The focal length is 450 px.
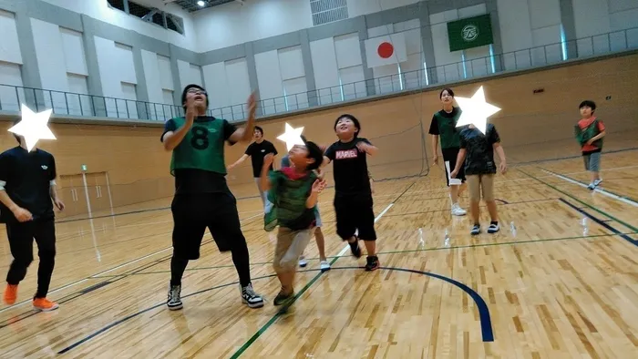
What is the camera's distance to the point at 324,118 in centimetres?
2422

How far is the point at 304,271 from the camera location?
182 inches

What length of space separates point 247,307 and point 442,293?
1.53 meters

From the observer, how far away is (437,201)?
28.5ft

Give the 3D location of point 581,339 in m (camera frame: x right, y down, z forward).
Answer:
(1.36, 0.83, 2.34)

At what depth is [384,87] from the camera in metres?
23.9

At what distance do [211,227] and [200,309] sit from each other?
723 mm

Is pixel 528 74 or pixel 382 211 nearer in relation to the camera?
pixel 382 211

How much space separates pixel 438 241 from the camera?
515 cm

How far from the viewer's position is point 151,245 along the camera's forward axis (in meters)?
7.91

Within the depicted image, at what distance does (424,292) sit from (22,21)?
1967 centimetres

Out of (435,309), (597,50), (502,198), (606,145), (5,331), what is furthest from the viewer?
(597,50)

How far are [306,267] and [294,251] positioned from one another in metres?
1.42

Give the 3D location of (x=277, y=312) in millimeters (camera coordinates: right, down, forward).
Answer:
(-311, 1001, 3389)

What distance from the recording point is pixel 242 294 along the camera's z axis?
12.0 feet

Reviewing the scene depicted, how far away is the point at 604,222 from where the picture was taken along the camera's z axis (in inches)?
196

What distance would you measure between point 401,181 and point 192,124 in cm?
1276

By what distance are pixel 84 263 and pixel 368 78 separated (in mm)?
19585

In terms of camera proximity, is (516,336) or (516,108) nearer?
(516,336)

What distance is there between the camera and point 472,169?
5.10m

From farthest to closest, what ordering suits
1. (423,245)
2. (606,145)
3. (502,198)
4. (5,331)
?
1. (606,145)
2. (502,198)
3. (423,245)
4. (5,331)

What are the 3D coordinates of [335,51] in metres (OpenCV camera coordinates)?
(0.93, -7.04, 24.84)
